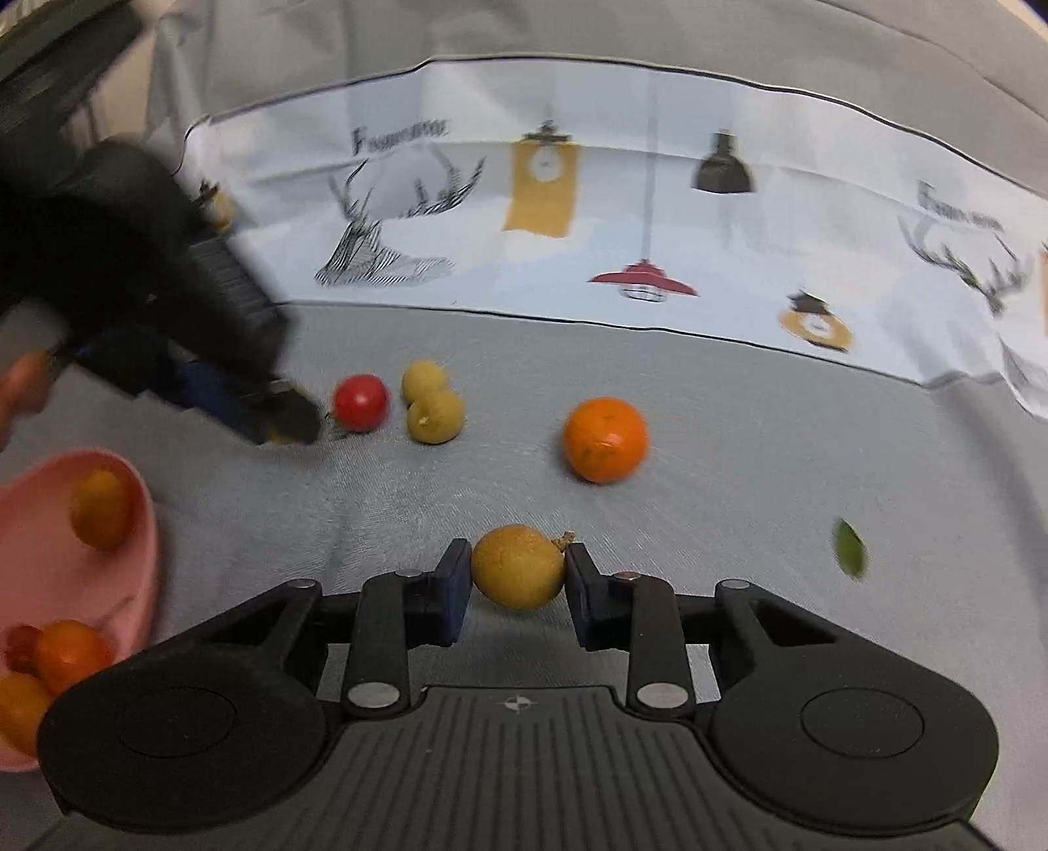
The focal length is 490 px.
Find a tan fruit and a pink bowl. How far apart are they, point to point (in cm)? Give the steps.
Tan fruit: pixel (518, 567), depth ≈ 12.4 cm
Pink bowl: pixel (141, 524), depth ≈ 18.8 cm
Gap in the image plane ≈ 18.7 cm
Depth gap = 18.8 − 12.4 = 6.4 cm
Distance = √(gap in the image plane² + depth gap²) = √(18.7² + 6.4²) = 19.8 cm
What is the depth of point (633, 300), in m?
0.33
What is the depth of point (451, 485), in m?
0.22
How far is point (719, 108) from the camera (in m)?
0.35
